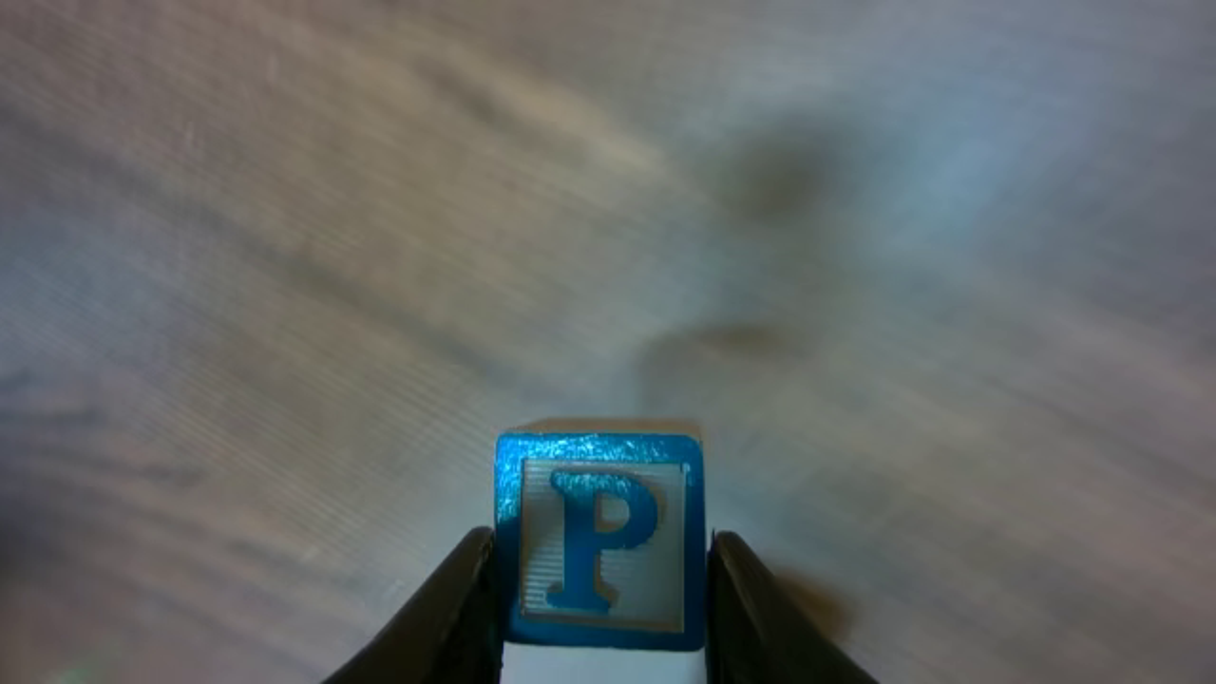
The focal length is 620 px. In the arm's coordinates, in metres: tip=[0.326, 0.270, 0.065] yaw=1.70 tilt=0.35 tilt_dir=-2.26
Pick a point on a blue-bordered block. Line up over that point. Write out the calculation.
Blue-bordered block: at (601, 491)
Where the gripper would land: (601, 565)
Error right in the picture: about 0.001 m
Error up in the picture: about 0.013 m
Picture right, in the arm's axes = (cos(yaw), sin(yaw)) = (cos(1.70), sin(1.70)) = (-0.129, 0.992)
Picture up, in the arm's axes = (-sin(yaw), cos(yaw)) = (-0.992, -0.129)
Move = error right * picture right + error up * picture up = 0.001 * (-0.129, 0.992) + 0.013 * (-0.992, -0.129) = (-0.013, -0.001) m
Target = tip + move = (0.326, 0.270) + (-0.013, -0.001) = (0.313, 0.269) m
Distance to move = sqrt((-0.013)^2 + (-0.001)^2) = 0.013 m
Lined up before moving (within 0.02 m)? 0.013 < 0.02, so yes
